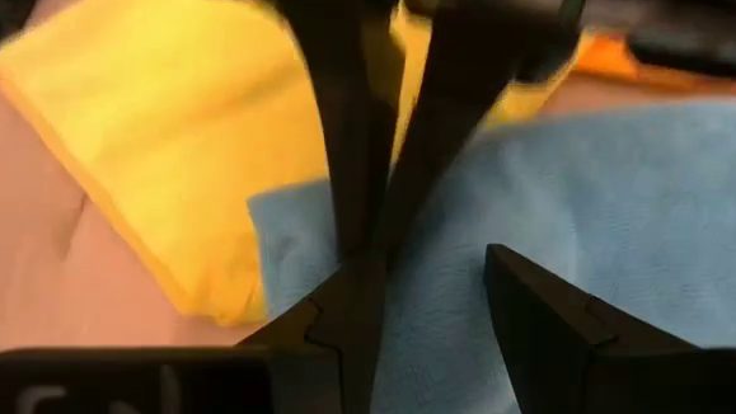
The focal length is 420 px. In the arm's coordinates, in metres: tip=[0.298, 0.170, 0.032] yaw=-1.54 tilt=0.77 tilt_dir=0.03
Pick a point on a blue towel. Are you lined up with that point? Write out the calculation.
Blue towel: at (650, 198)
Where the gripper would land if lowered vertically: (437, 275)
Offset right in the image ≈ 0.079 m
Offset up in the image ≈ 0.030 m
Image right, in the arm's axes = (cos(yaw), sin(yaw)) = (cos(-1.54), sin(-1.54)) = (0.031, -1.000)
Image up, in the arm's axes = (-sin(yaw), cos(yaw)) = (1.000, 0.031)
Move = offset right × image right + offset up × image up = 0.079 × (0.031, -1.000) + 0.030 × (1.000, 0.031) = (0.032, -0.078) m
New position = tip + move = (0.298, 0.170) + (0.032, -0.078) = (0.330, 0.092) m
Length of the move = √(0.032² + (-0.078)²) = 0.084 m
Lined up (within 0.02 m)? 0.084 ≥ 0.02, so no
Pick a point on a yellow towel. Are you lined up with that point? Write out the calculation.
Yellow towel: at (155, 84)
Where the gripper would land if lowered vertically: (437, 275)
Offset right in the image ≈ -0.121 m
Offset up in the image ≈ 0.089 m
Image right, in the arm's axes = (cos(yaw), sin(yaw)) = (cos(-1.54), sin(-1.54)) = (0.031, -1.000)
Image up, in the arm's axes = (-sin(yaw), cos(yaw)) = (1.000, 0.031)
Move = offset right × image right + offset up × image up = -0.121 × (0.031, -1.000) + 0.089 × (1.000, 0.031) = (0.085, 0.124) m
New position = tip + move = (0.298, 0.170) + (0.085, 0.124) = (0.383, 0.294) m
Length of the move = √(0.085² + 0.124²) = 0.150 m
Lined up (within 0.02 m)? 0.150 ≥ 0.02, so no
